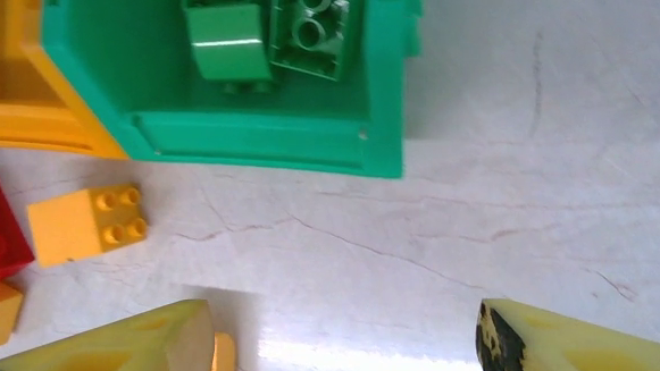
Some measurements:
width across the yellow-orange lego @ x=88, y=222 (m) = 0.030
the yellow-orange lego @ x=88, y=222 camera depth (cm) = 20.6
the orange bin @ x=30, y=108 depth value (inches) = 7.7
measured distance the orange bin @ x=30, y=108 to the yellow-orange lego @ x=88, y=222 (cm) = 5.7
